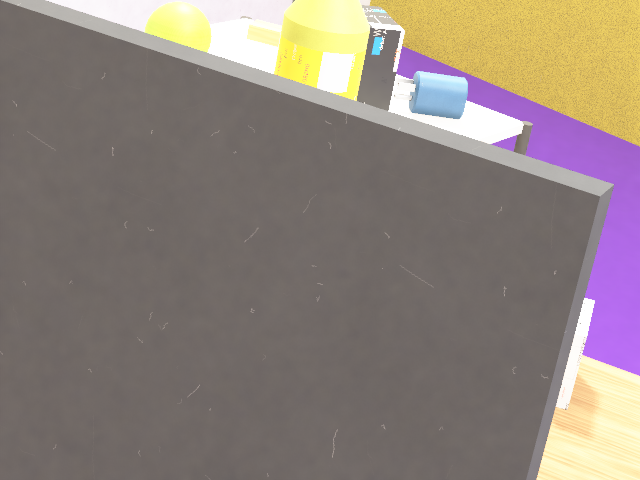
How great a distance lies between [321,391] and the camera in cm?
74.6

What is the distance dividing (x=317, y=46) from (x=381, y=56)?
127 millimetres

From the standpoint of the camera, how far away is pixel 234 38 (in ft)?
4.938

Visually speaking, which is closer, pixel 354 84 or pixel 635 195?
pixel 354 84

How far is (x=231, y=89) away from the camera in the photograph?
2.374 ft

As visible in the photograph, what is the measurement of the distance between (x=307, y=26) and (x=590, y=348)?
2512mm

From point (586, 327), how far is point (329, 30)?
0.391m

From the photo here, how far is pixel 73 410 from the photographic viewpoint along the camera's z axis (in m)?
0.815

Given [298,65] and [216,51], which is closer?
[298,65]

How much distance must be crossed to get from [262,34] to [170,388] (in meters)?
0.766

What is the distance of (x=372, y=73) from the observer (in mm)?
1306

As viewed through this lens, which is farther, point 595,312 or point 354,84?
point 595,312

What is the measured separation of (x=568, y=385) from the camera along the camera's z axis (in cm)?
141.1

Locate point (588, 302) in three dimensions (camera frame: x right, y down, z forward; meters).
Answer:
(0.239, 0.056, 1.460)

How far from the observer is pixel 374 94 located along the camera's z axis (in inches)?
51.75

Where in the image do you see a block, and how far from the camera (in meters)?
[264,32], 1.503 meters

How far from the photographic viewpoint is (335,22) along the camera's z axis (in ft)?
3.881

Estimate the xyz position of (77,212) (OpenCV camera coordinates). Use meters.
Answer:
(-0.116, -0.013, 0.780)
